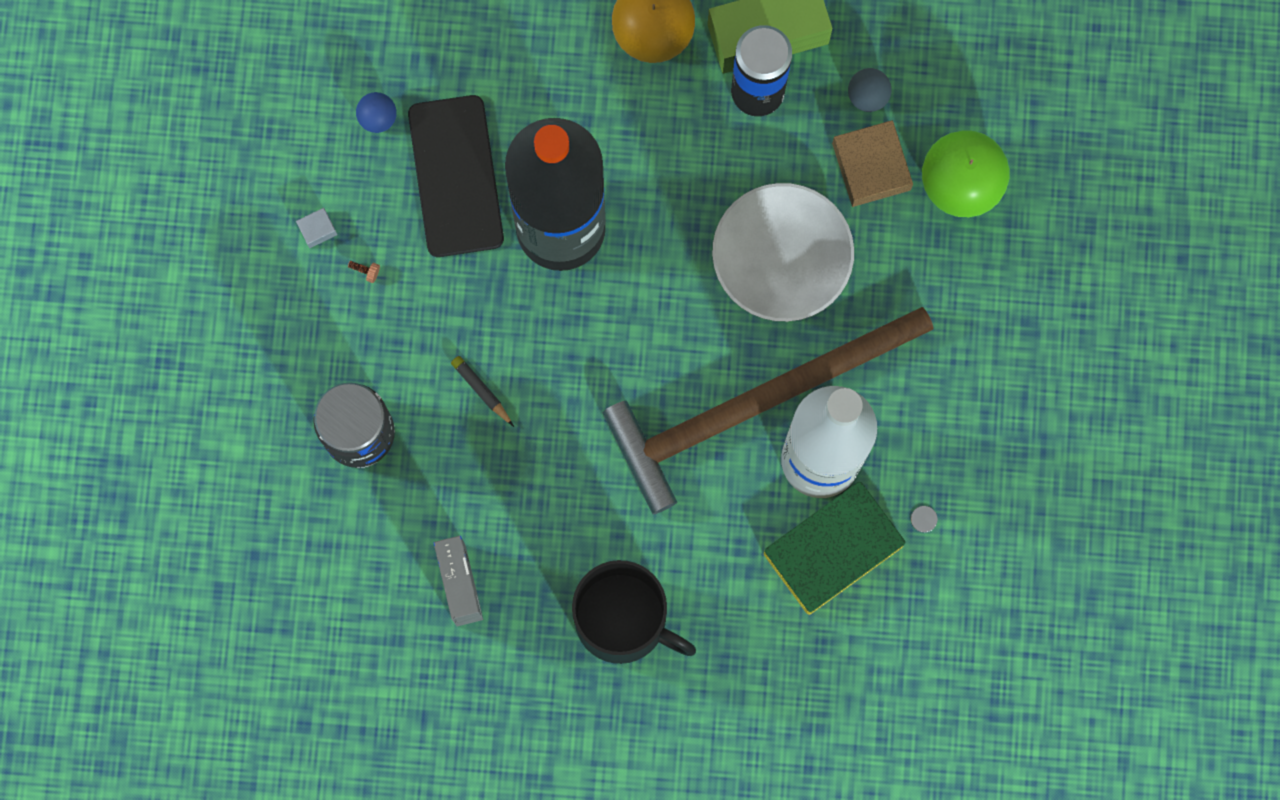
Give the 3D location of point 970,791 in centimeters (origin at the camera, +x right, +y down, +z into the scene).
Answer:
(31.2, 37.0, 252.8)

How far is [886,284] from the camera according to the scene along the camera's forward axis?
2614 millimetres

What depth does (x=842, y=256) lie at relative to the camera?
2598 mm

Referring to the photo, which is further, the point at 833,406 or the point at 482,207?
the point at 482,207

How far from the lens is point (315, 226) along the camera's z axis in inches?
102.49

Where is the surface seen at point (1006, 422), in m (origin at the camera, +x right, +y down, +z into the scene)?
(0.355, 0.022, 2.590)

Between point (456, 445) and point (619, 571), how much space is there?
205 millimetres

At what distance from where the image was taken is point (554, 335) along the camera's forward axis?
2604 mm

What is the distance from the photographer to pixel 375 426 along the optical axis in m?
2.491

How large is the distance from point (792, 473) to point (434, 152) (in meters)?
0.477

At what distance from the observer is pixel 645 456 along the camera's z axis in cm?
255.7

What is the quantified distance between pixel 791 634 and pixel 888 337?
0.986ft

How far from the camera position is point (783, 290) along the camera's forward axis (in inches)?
102.69

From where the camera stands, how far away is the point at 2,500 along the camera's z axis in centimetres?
257.4

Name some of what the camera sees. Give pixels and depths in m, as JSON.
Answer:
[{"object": "bottle", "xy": [557, 193], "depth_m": 2.367}, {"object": "bolt", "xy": [366, 270], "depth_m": 2.602}]

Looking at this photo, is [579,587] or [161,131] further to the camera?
[161,131]

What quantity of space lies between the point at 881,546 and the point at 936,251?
11.87 inches
